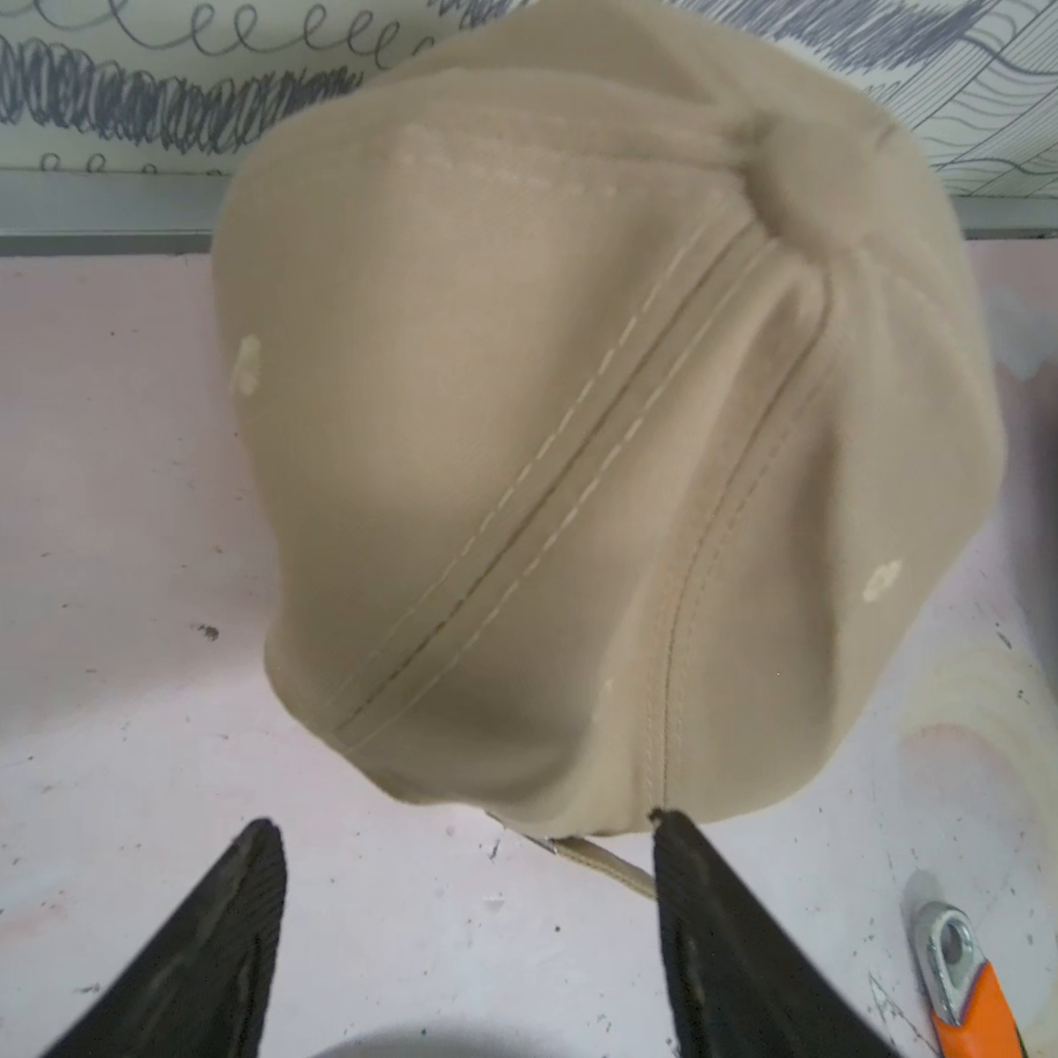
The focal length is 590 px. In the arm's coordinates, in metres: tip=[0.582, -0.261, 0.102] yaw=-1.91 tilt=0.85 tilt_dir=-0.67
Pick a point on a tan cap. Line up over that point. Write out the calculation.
Tan cap: pixel (607, 336)
Where the gripper would land: (376, 800)
Gap right in the image ≈ 0.003 m
Gap up in the image ≈ 0.061 m
Image right, in the arm's axes = (cos(yaw), sin(yaw)) = (cos(-1.91), sin(-1.91)) = (-0.333, -0.943)
Image up, in the arm's axes = (-sin(yaw), cos(yaw)) = (0.943, -0.333)
Move = gap right × image right + gap up × image up = 0.003 × (-0.333, -0.943) + 0.061 × (0.943, -0.333) = (0.057, -0.023) m
Target = tip + move = (0.582, -0.261) + (0.057, -0.023) = (0.639, -0.284) m
Distance to move = √(0.057² + (-0.023)²) = 0.061 m
Lined up already (within 0.02 m)? 0.061 ≥ 0.02, so no
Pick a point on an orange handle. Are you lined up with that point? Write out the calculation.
Orange handle: pixel (983, 1019)
Where the gripper would land: (376, 800)
Gap right in the image ≈ 0.207 m
Gap up in the image ≈ -0.070 m
Image right, in the arm's axes = (cos(yaw), sin(yaw)) = (cos(-1.91), sin(-1.91)) = (-0.333, -0.943)
Image up, in the arm's axes = (-sin(yaw), cos(yaw)) = (0.943, -0.333)
Move = gap right × image right + gap up × image up = 0.207 × (-0.333, -0.943) + (-0.070) × (0.943, -0.333) = (-0.135, -0.172) m
Target = tip + move = (0.582, -0.261) + (-0.135, -0.172) = (0.447, -0.433) m
Distance to move = √((-0.135)² + (-0.172)²) = 0.219 m
Lined up (within 0.02 m)? 0.219 ≥ 0.02, so no
